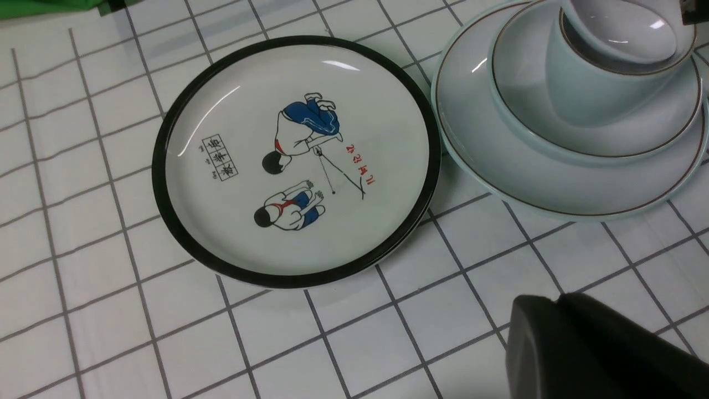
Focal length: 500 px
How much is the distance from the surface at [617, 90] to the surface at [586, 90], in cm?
1.8
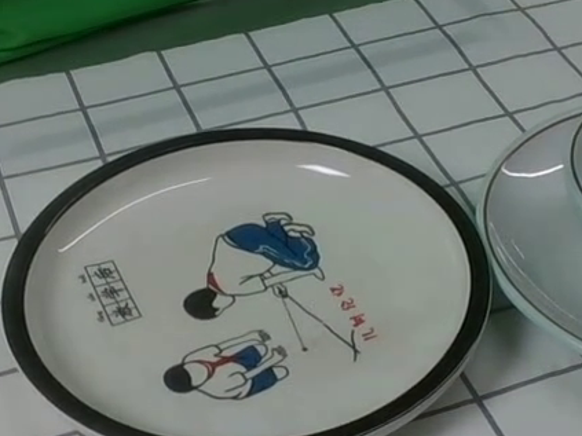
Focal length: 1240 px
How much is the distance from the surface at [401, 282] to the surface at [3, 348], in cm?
16.1
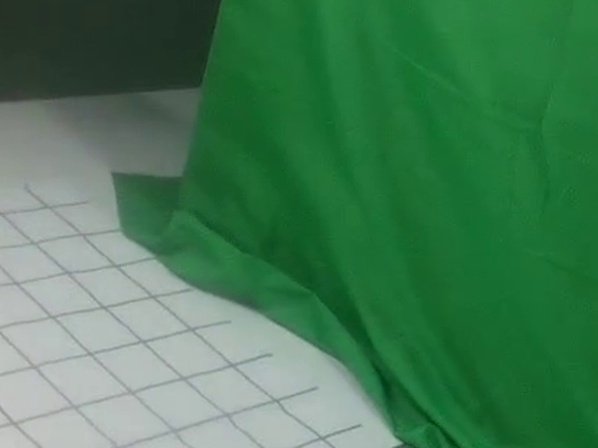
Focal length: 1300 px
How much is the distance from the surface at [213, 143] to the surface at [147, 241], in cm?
9.0
